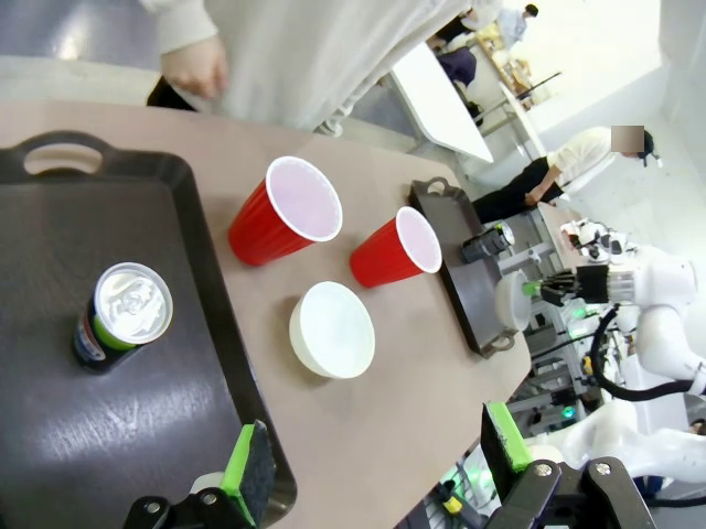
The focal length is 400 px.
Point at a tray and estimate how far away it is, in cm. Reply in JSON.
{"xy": [447, 208], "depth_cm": 88.9}
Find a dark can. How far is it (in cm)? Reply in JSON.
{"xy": [496, 239], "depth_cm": 82.5}
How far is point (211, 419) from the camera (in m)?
0.348
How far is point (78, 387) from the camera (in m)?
0.267
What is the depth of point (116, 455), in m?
0.268
